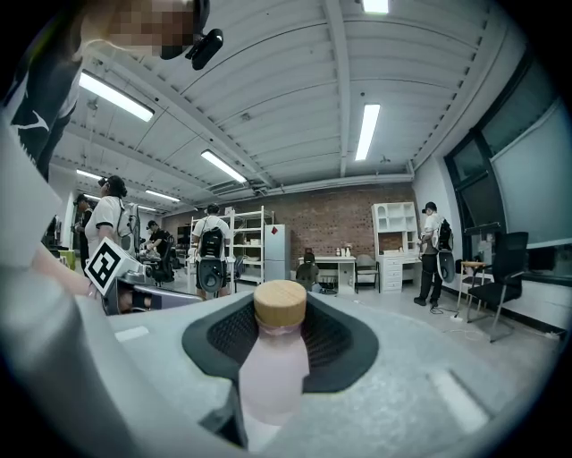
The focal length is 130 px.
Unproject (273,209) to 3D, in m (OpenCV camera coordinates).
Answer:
(-0.320, -0.499, 3.936)

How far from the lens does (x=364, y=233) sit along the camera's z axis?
2990mm

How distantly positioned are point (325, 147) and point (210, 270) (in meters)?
2.854

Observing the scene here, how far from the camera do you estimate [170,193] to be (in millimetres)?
4189

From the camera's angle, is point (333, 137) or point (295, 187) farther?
point (295, 187)

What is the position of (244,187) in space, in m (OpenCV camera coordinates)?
(-1.099, -1.097, 3.615)

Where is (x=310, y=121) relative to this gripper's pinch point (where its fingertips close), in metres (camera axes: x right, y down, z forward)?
(0.420, -1.691, 1.666)

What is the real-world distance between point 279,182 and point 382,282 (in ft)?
11.894

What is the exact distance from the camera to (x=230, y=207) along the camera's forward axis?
152.20 inches

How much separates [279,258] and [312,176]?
91.76 inches

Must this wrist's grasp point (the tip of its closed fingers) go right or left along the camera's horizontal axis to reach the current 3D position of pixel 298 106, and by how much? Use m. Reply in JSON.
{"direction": "right", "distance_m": 0.204}

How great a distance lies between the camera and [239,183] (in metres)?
3.523

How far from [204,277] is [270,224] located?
2567mm

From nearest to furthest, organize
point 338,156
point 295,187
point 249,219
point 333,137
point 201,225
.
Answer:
1. point 201,225
2. point 333,137
3. point 338,156
4. point 295,187
5. point 249,219

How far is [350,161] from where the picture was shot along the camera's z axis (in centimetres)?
275.7

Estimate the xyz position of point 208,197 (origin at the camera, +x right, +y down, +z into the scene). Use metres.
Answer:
(-2.877, -1.131, 4.743)

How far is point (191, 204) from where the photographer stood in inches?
188.02

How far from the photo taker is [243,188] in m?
3.649

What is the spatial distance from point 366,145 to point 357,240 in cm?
210.7

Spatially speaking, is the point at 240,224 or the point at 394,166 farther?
the point at 240,224

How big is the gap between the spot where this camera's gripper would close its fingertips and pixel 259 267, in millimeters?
3811

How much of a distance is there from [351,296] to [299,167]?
3.055 m

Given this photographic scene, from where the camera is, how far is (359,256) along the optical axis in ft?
9.349

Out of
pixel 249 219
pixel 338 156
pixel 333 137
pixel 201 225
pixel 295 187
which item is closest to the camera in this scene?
pixel 201 225

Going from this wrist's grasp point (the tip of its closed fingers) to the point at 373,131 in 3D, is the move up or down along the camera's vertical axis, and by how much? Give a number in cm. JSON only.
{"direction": "up", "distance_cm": 137.5}

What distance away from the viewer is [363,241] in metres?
2.976

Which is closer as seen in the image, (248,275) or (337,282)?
(337,282)
